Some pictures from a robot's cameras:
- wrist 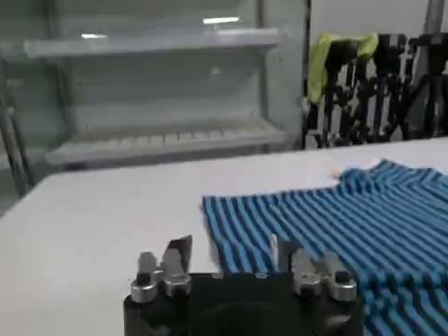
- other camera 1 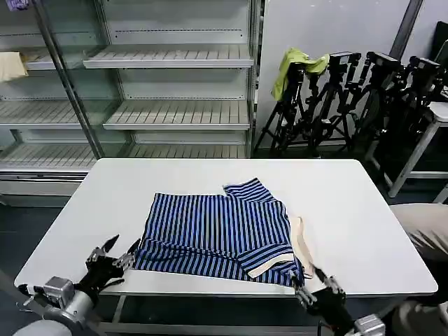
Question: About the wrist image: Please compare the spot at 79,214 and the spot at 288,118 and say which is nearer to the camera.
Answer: The spot at 79,214, it seems.

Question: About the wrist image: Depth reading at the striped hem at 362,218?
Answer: 0.42 metres, roughly.

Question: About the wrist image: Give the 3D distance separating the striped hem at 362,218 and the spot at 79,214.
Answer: About 0.43 metres.

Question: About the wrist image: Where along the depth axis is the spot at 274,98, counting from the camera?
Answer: 1.31 metres, roughly.

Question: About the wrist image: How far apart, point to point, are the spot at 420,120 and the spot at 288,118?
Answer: Straight line: 0.86 metres.

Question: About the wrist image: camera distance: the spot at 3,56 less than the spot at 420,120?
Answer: yes

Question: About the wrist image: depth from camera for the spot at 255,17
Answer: I'd estimate 1.40 metres.

